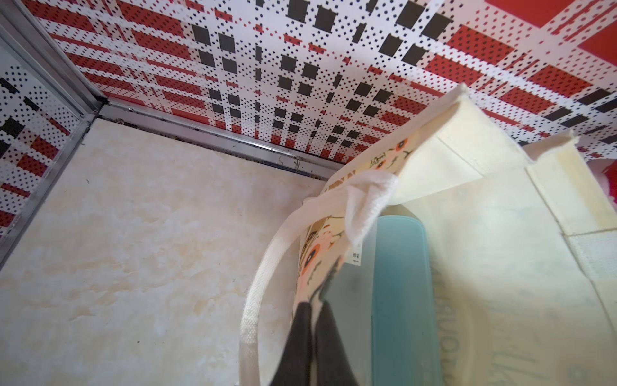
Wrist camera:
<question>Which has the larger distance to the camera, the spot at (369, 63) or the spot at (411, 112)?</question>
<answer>spot at (411, 112)</answer>
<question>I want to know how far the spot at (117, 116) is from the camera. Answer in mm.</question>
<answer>392</answer>
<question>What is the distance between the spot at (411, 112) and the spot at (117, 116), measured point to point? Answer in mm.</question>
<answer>511</answer>
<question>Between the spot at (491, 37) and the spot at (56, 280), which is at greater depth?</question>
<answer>spot at (56, 280)</answer>
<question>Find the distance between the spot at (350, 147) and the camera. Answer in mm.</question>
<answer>453</answer>
